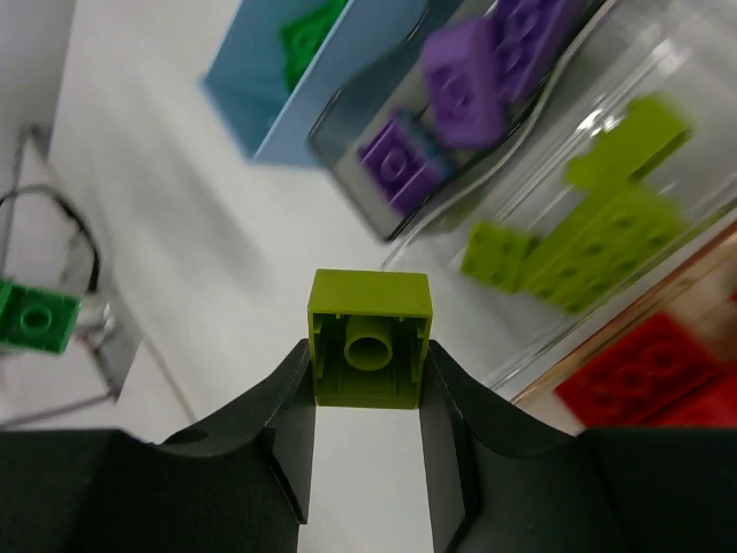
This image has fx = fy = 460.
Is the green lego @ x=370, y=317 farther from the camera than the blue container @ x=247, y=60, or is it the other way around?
the blue container
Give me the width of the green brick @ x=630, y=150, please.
around 25 mm
